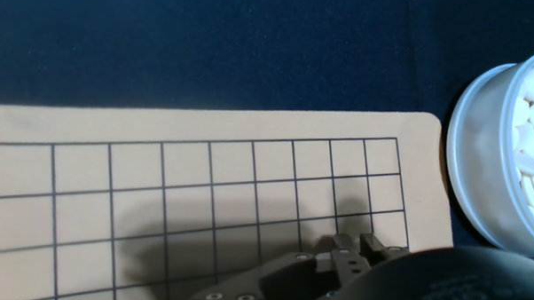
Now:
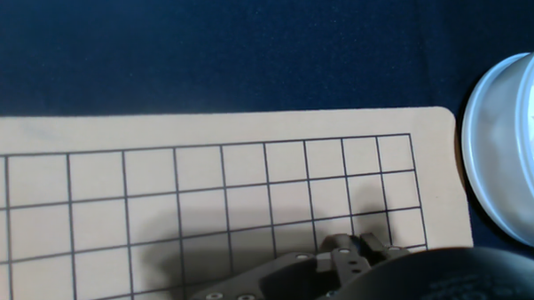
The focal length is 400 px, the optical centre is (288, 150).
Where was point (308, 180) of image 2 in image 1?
[295, 180]
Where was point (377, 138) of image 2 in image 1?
[364, 140]
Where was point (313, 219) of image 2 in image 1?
[298, 219]
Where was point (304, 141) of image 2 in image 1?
[293, 141]
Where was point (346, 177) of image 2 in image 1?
[332, 179]
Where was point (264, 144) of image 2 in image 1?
[253, 142]
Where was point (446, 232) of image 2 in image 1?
[427, 236]
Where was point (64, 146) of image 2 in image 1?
[49, 137]
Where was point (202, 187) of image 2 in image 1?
[189, 184]
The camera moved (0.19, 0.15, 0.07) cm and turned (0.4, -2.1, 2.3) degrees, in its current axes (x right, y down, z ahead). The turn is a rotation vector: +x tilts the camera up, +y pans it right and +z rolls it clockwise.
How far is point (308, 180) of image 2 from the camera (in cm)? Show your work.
In image 1: (295, 180)
Lens distortion: small
Without the rotation = (295, 180) rotated by (-0.4, 2.1, -2.3) degrees = (311, 182)
Disparity in x = 311 - 308 = 3 px, too small to triangulate
Depth by eye ~ 22.5 cm
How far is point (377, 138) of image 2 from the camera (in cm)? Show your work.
In image 1: (364, 140)
Lens distortion: small
Without the rotation = (364, 140) rotated by (-0.4, 2.1, -2.3) degrees = (379, 139)
Disparity in x = 379 - 377 = 2 px, too small to triangulate
Depth by eye ~ 24.4 cm
